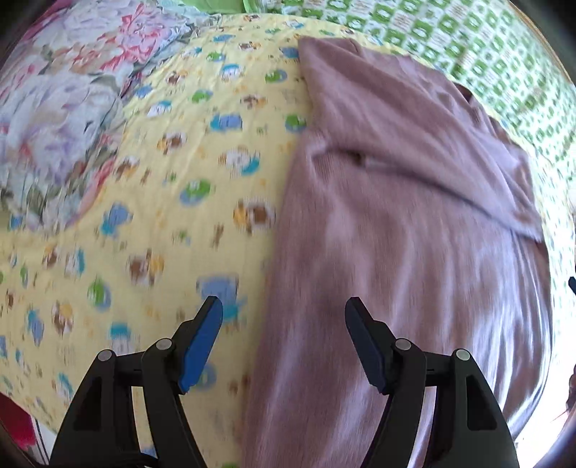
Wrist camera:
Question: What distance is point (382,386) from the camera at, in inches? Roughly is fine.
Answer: Close to 2 inches.

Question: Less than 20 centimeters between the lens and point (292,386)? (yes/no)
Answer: yes

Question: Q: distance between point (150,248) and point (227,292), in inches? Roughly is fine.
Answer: My estimate is 3 inches.

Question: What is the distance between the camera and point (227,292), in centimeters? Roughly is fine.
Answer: 14 centimeters.

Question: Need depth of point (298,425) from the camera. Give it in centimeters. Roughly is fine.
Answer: It's 10 centimeters away.

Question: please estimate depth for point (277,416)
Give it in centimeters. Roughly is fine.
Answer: The depth is 10 centimeters.

